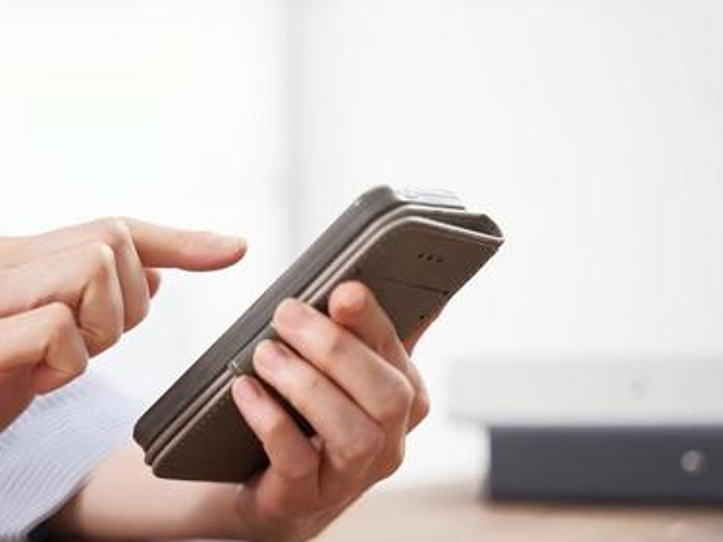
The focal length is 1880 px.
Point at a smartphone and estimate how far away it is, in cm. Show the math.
Pixel: (348, 249)
Edge pixels: (147, 461), (459, 203)
Apparent size = √((459 - 147)² + (461 - 203)²) = 405 px
True size ≈ 14.0 cm
Distance from the camera = focal length · true size / apparent size = 1880 · 14.0 / 405 = 65.0 cm
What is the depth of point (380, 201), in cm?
61.4
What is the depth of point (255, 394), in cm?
65.3
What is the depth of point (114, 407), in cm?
87.1
